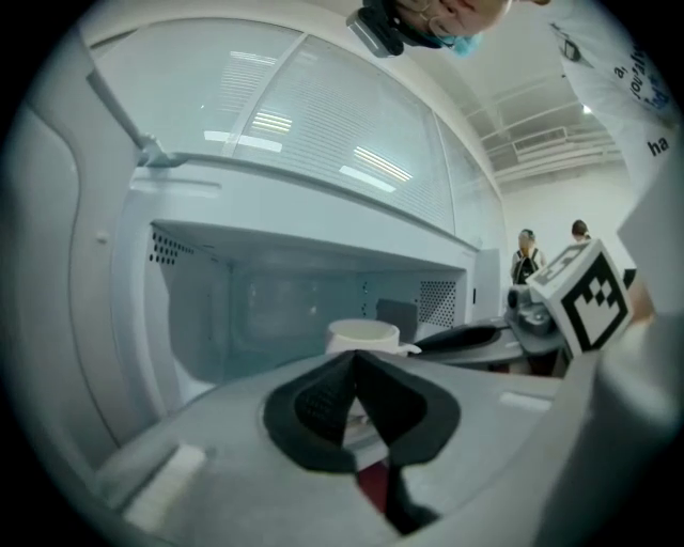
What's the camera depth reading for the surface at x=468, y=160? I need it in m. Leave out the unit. 1.367
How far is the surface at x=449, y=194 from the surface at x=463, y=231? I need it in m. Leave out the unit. 0.291
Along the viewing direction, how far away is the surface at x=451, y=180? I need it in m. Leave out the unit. 0.995
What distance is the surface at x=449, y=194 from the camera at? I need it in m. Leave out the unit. 0.944
